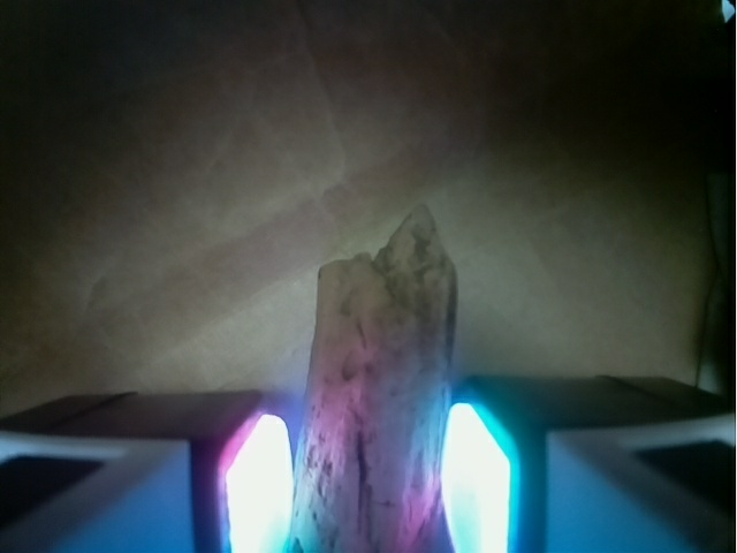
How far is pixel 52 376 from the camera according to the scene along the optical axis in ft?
0.25
